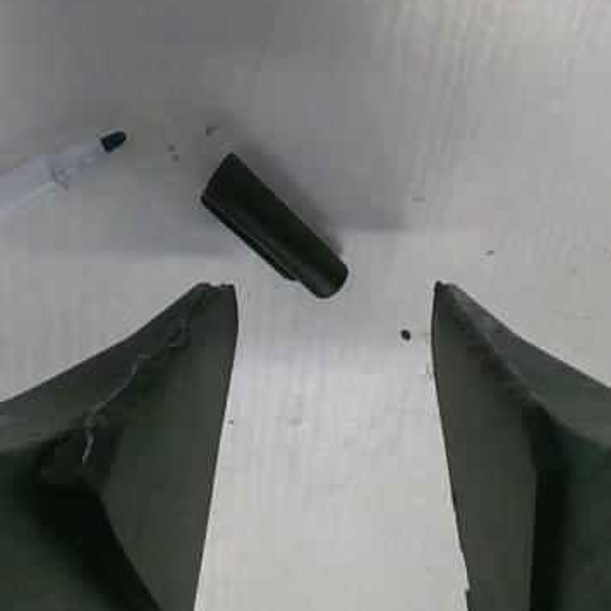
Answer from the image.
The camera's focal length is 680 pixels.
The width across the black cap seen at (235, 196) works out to 1.3 cm.
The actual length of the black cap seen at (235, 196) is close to 4.1 cm.
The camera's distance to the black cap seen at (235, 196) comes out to 15.1 cm.
